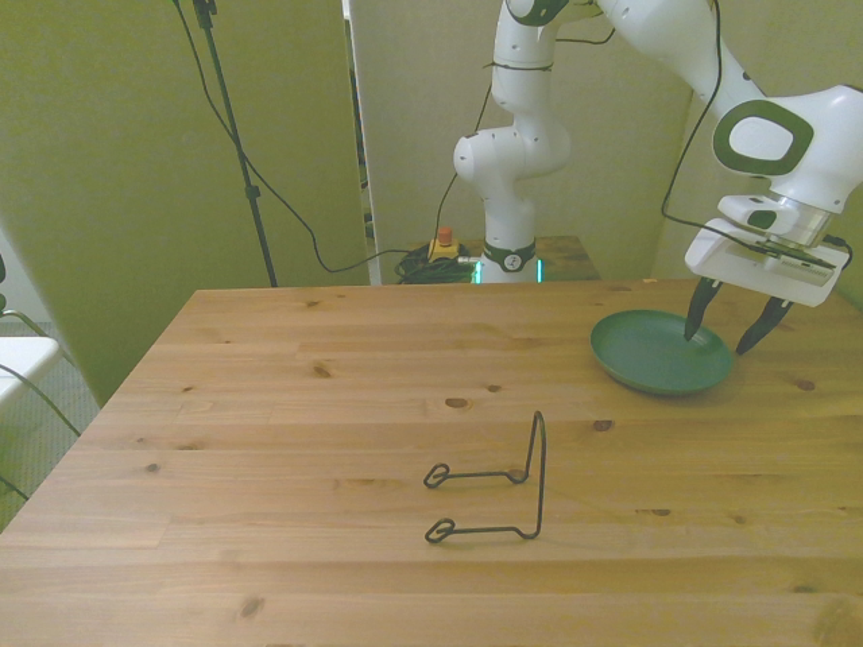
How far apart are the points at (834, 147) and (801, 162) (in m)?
0.033
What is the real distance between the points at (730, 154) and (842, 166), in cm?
11.7
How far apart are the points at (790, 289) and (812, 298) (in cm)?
3.5
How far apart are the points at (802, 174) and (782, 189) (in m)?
0.026
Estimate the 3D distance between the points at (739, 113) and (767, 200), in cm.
11.4
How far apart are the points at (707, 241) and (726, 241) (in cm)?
2.3
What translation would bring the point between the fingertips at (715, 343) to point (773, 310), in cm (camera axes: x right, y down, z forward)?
5.9, -4.6, -3.9
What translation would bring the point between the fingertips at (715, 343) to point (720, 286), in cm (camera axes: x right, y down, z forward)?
-2.2, -7.9, -5.3
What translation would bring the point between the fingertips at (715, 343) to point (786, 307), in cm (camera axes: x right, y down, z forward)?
7.6, -5.0, -4.2
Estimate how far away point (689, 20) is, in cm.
69.0
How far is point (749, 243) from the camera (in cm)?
67.5
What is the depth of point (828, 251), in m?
0.676
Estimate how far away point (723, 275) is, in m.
0.694
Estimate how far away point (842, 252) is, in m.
0.688
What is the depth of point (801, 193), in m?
0.628
